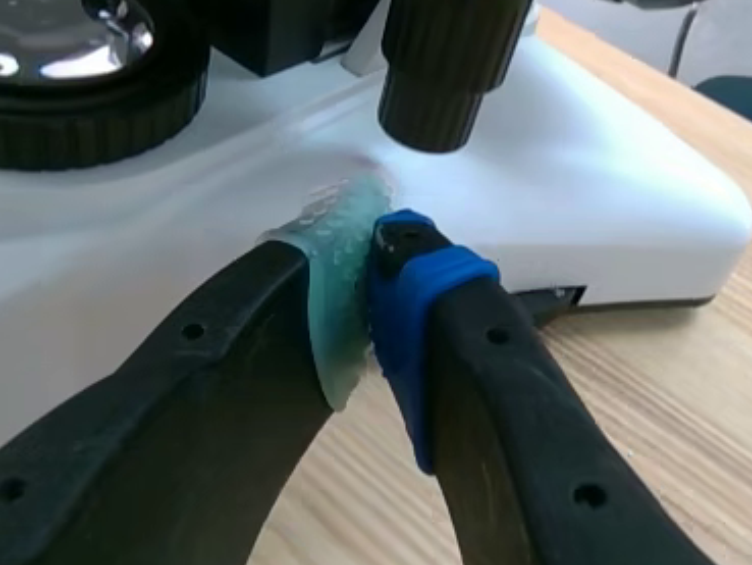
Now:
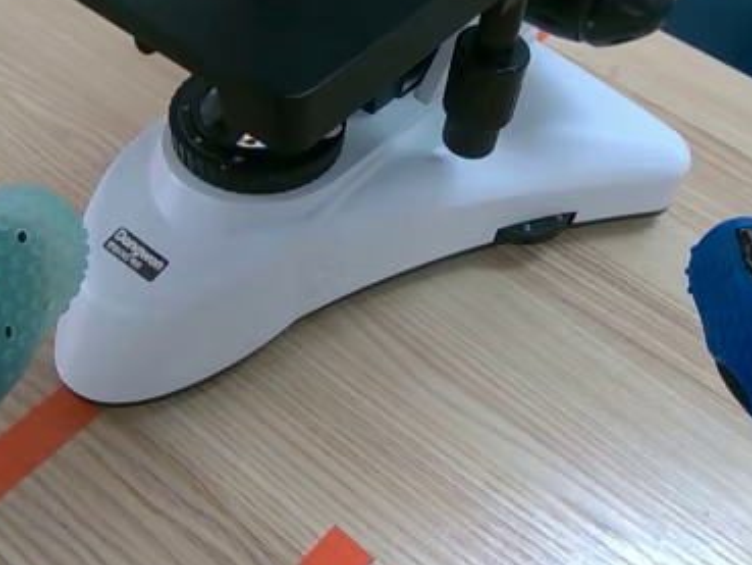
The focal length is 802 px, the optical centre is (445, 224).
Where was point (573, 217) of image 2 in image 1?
[580, 294]
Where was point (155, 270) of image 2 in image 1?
out of view
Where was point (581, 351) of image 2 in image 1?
hidden
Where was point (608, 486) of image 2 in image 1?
out of view
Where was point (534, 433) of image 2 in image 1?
out of view
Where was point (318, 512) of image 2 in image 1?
out of view
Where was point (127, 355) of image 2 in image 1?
out of view
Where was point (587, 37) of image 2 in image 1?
out of view
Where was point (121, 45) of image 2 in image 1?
out of view
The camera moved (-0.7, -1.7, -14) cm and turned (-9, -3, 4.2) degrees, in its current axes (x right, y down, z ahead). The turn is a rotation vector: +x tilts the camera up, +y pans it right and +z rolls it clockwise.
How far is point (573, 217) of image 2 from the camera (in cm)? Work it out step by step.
Match in image 1: (580, 294)
Lens distortion: small
Without the rotation = (580, 294) rotated by (9, 3, -4.2) degrees = (624, 156)
Shift in y = 156 - 217 = -61 px
Pixels from centre = 156 - 224 = -68 px
Depth = (focal length * move down - pixels from centre * move ahead) / shift = (802 * (-1.7) - (-68) * (-14)) / (-61) = (-1363.4 - 952) / (-61) = -2315.4 / (-61) = 38.0 cm
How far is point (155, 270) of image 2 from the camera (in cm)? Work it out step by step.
Match in image 1: out of view, so can't triangulate
Depth ~ 28.0 cm
